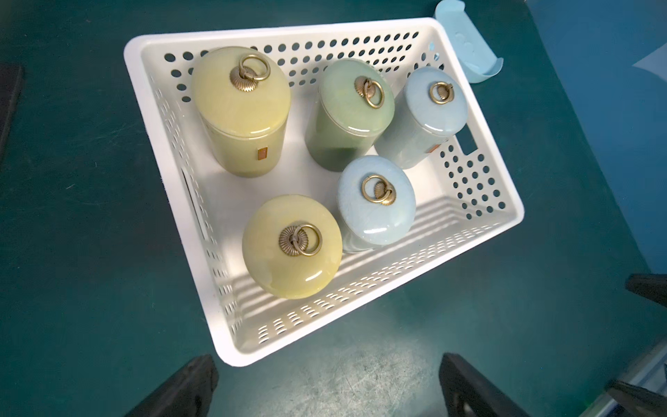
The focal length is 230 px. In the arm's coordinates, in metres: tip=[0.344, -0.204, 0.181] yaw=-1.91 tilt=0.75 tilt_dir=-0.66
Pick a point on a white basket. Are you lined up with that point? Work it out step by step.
White basket: pixel (255, 322)
Going straight down, the gripper lands at: (293, 322)
Error right in the picture ≈ -0.030 m
Error up in the picture ≈ -0.005 m
Picture right, in the arm's axes = (cos(yaw), sin(yaw)) = (cos(-1.91), sin(-1.91)) = (-0.333, -0.943)
Picture up, in the arm's axes = (-sin(yaw), cos(yaw)) = (0.943, -0.333)
Move = error right × picture right + error up × picture up = -0.030 × (-0.333, -0.943) + (-0.005) × (0.943, -0.333) = (0.005, 0.030) m
Target = tip + move = (0.344, -0.204) + (0.005, 0.030) = (0.349, -0.174) m
Length of the move = √(0.005² + 0.030²) = 0.030 m
Lined up (within 0.02 m)? 0.030 ≥ 0.02, so no
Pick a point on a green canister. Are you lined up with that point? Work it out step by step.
Green canister: pixel (353, 112)
Going straight down, the gripper lands at: (293, 322)
Error right in the picture ≈ 0.045 m
Error up in the picture ≈ 0.172 m
Picture right, in the arm's axes = (cos(yaw), sin(yaw)) = (cos(-1.91), sin(-1.91)) = (-0.333, -0.943)
Picture up, in the arm's axes = (-sin(yaw), cos(yaw)) = (0.943, -0.333)
Move = error right × picture right + error up × picture up = 0.045 × (-0.333, -0.943) + 0.172 × (0.943, -0.333) = (0.147, -0.100) m
Target = tip + move = (0.344, -0.204) + (0.147, -0.100) = (0.491, -0.304) m
Length of the move = √(0.147² + (-0.100)²) = 0.178 m
Lined up (within 0.02 m)? 0.178 ≥ 0.02, so no
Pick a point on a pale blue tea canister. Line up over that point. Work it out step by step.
Pale blue tea canister: pixel (373, 216)
Going straight down, the gripper lands at: (293, 322)
Error right in the picture ≈ 0.062 m
Error up in the picture ≈ 0.080 m
Picture right, in the arm's axes = (cos(yaw), sin(yaw)) = (cos(-1.91), sin(-1.91)) = (-0.333, -0.943)
Picture up, in the arm's axes = (-sin(yaw), cos(yaw)) = (0.943, -0.333)
Move = error right × picture right + error up × picture up = 0.062 × (-0.333, -0.943) + 0.080 × (0.943, -0.333) = (0.055, -0.085) m
Target = tip + move = (0.344, -0.204) + (0.055, -0.085) = (0.399, -0.289) m
Length of the move = √(0.055² + (-0.085)²) = 0.101 m
Lined up before moving (within 0.02 m)? 0.101 ≥ 0.02, so no
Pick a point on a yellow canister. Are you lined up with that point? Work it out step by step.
Yellow canister: pixel (241, 96)
Going straight down, the gripper lands at: (293, 322)
Error right in the picture ≈ -0.050 m
Error up in the picture ≈ 0.164 m
Picture right, in the arm's axes = (cos(yaw), sin(yaw)) = (cos(-1.91), sin(-1.91)) = (-0.333, -0.943)
Picture up, in the arm's axes = (-sin(yaw), cos(yaw)) = (0.943, -0.333)
Move = error right × picture right + error up × picture up = -0.050 × (-0.333, -0.943) + 0.164 × (0.943, -0.333) = (0.171, -0.007) m
Target = tip + move = (0.344, -0.204) + (0.171, -0.007) = (0.515, -0.211) m
Length of the move = √(0.171² + (-0.007)²) = 0.171 m
Lined up (within 0.02 m)? 0.171 ≥ 0.02, so no
